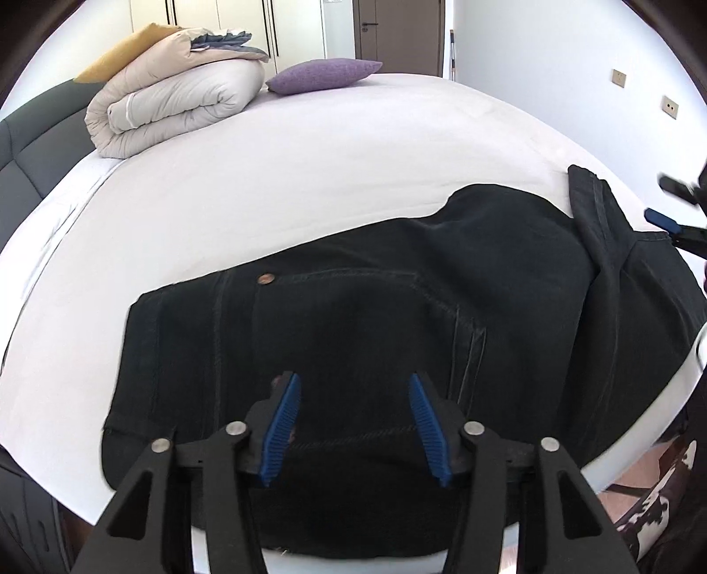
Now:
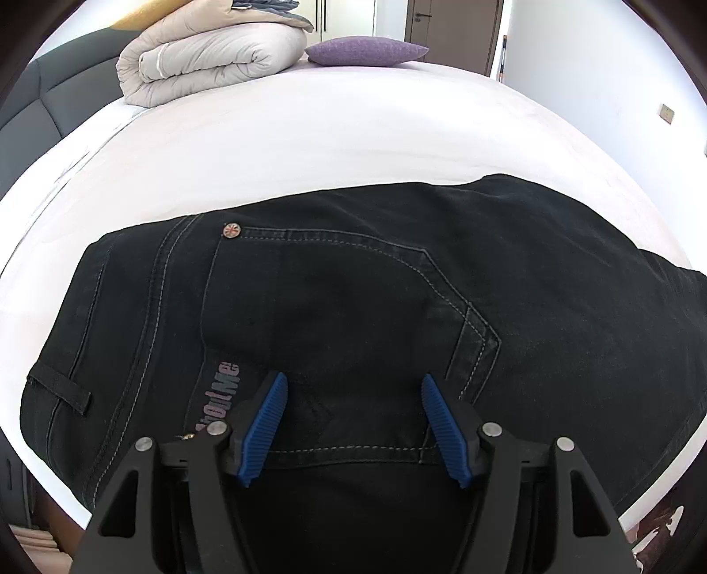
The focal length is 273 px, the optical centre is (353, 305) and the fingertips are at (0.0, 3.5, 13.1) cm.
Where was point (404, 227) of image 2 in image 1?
[397, 257]
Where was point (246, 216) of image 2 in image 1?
[270, 265]
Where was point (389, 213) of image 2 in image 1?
[383, 248]
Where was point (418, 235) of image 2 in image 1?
[409, 262]
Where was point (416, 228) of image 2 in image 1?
[406, 256]
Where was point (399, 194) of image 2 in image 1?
[387, 231]
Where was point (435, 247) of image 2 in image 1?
[424, 269]
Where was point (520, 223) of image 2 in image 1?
[489, 232]
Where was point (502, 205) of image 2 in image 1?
[473, 222]
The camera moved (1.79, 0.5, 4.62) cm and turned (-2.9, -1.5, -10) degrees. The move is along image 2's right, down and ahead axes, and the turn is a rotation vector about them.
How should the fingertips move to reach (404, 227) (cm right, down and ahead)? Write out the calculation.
Same point in image 1: (397, 257)
Lens distortion: too large to triangulate
Estimated depth ≈ 15.4 cm
Right of the camera ≈ 3.0 cm
Down from the camera ≈ -4.6 cm
From the fingertips = (right, down, depth) - fingertips = (3.0, -4.6, 15.4) - (0.0, 3.5, 13.1) = (3.0, -8.1, 2.3) cm
Would closing now pinch that exact spot? no
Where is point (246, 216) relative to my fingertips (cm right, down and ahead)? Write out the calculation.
Same point in image 1: (270, 265)
Lens distortion: too large to triangulate
Estimated depth ≈ 14.1 cm
Right of the camera ≈ -6.1 cm
Down from the camera ≈ -5.1 cm
From the fingertips = (right, down, depth) - fingertips = (-6.1, -5.1, 14.1) - (0.0, 3.5, 13.1) = (-6.1, -8.6, 1.0) cm
Would closing now pinch that exact spot? no
